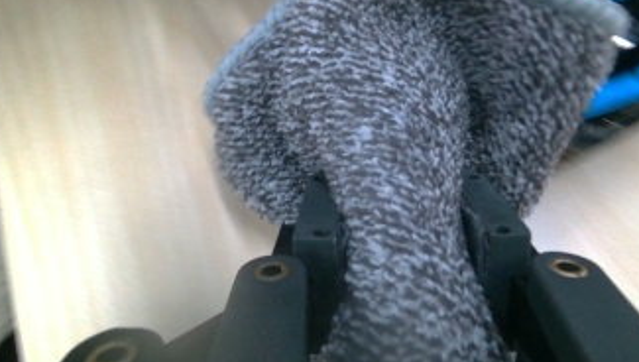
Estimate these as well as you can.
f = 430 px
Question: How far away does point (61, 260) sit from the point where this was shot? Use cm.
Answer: 13.5

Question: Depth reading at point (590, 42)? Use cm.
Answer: 7.3

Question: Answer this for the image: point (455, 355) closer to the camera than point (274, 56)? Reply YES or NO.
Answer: YES

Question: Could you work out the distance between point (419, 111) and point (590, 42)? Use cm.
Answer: 3.3

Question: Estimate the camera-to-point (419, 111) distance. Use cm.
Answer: 8.0

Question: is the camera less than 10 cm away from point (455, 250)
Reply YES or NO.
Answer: YES

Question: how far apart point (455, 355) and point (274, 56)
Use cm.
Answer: 6.6

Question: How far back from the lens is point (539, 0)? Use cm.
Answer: 7.5

